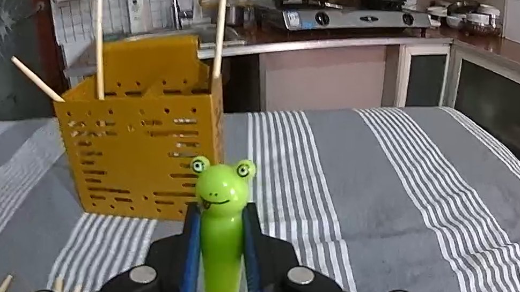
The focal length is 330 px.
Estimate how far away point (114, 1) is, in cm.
137.7
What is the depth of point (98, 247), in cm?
28.4
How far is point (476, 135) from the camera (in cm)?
39.3
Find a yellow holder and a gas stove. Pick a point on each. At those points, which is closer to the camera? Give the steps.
Yellow holder: pixel (130, 145), depth: about 28.9 cm
Gas stove: pixel (303, 15), depth: about 106.7 cm
Comparison: 28.9 < 106.7
Closer to the camera: yellow holder
